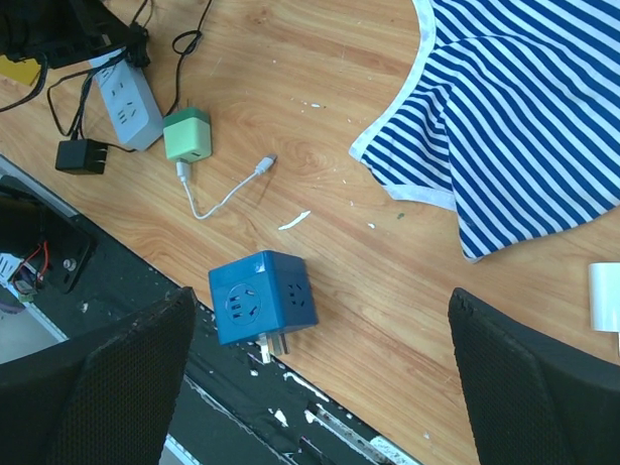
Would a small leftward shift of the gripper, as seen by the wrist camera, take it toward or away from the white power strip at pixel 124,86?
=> toward
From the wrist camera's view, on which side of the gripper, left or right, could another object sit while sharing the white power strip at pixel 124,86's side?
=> left
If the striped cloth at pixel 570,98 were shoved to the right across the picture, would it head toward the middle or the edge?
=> the edge
